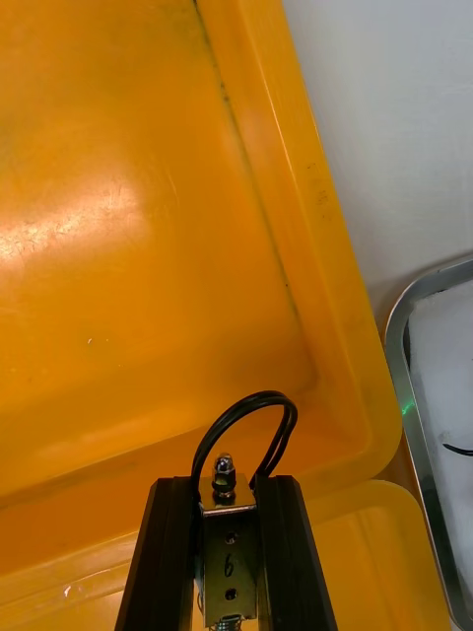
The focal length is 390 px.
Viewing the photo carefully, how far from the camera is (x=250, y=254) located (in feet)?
0.726

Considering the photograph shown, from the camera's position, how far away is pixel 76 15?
0.631 feet

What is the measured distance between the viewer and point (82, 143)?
20.5cm

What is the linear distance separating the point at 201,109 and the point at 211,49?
0.029 m

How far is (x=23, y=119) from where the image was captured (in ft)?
0.659

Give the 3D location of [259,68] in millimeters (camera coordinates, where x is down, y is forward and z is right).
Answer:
(-88, 142, 12)

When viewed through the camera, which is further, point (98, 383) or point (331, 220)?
point (98, 383)

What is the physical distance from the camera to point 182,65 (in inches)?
7.85

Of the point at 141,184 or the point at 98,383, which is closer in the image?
the point at 141,184

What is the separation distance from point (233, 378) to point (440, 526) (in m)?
0.156

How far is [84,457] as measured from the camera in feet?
0.786

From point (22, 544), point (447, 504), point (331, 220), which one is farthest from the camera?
point (447, 504)

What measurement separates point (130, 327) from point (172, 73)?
139 millimetres

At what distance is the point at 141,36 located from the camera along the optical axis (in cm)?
19.6

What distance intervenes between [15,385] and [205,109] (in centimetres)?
19.1

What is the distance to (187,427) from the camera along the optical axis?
0.239m

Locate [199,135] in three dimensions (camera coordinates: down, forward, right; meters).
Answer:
(-0.091, 0.207, -0.015)

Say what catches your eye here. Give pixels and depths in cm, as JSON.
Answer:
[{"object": "yellow bin", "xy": [147, 246], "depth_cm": 21.7}]
